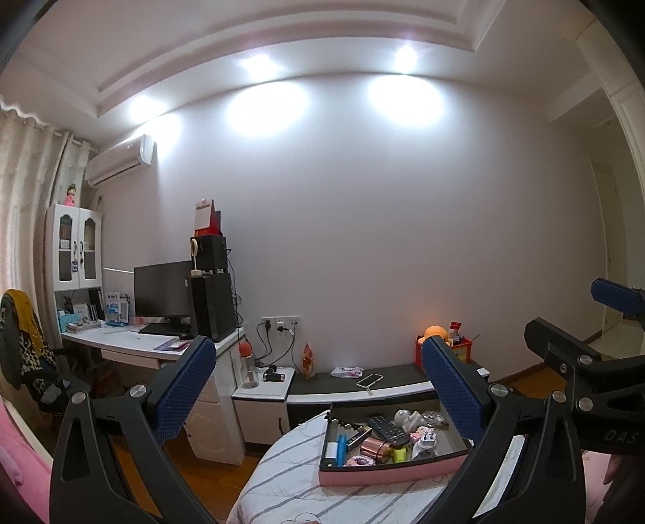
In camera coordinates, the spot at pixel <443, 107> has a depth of 145 cm.
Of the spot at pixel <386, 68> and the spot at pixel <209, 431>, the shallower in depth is the spot at pixel <209, 431>.
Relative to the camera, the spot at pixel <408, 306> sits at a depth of 148 cm.
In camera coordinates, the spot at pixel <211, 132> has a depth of 156 cm.
